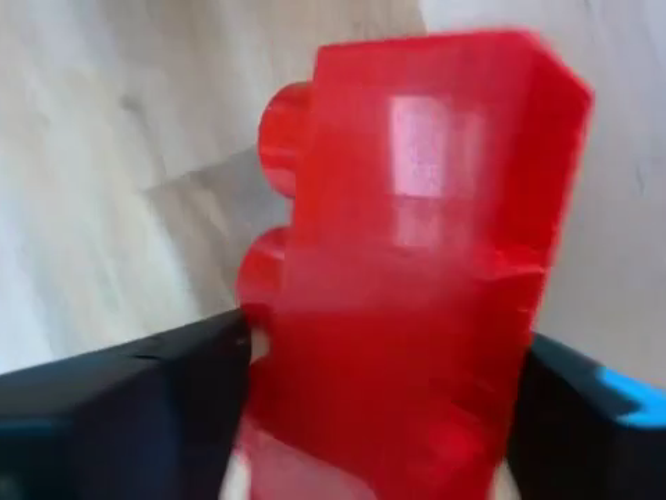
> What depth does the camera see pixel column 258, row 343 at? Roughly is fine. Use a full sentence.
Looking through the camera, pixel column 258, row 343 is about 9 centimetres away.
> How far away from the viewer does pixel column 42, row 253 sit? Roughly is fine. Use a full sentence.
From the viewpoint of this photo, pixel column 42, row 253 is 13 centimetres away.
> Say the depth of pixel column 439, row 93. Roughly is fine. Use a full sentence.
Pixel column 439, row 93 appears at a camera distance of 7 centimetres.
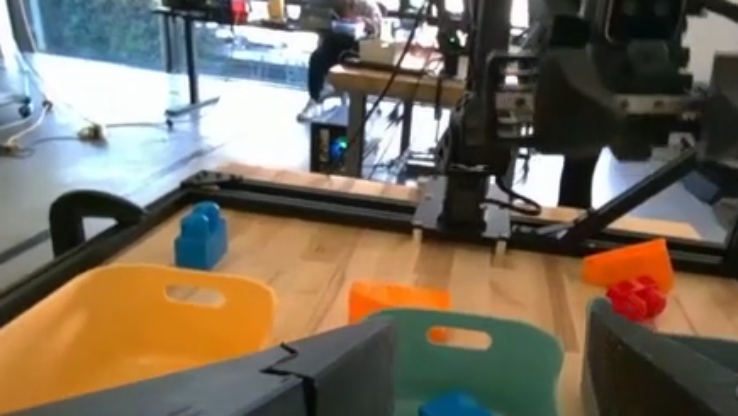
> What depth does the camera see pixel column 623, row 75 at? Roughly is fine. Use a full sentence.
Looking through the camera, pixel column 623, row 75 is about 32 centimetres away.
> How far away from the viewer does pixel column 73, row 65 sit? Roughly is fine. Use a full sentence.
From the viewpoint of this photo, pixel column 73, row 65 is 453 centimetres away.
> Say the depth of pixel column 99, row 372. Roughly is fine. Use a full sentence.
Pixel column 99, row 372 appears at a camera distance of 42 centimetres.
